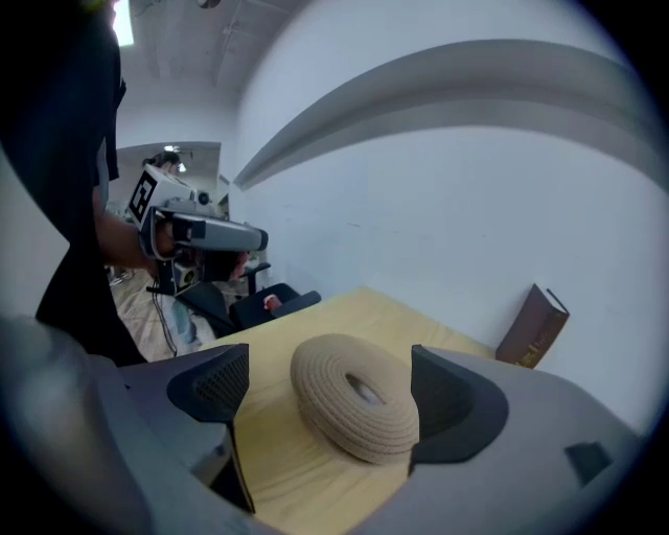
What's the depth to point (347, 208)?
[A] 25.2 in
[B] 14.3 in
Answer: A
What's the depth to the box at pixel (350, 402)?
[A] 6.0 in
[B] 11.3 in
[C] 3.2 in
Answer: A
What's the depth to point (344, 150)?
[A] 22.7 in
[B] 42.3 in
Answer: A
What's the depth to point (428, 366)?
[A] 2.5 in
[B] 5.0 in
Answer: A
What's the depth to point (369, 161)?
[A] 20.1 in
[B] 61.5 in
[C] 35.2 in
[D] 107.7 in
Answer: A
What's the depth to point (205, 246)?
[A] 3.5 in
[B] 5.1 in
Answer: B
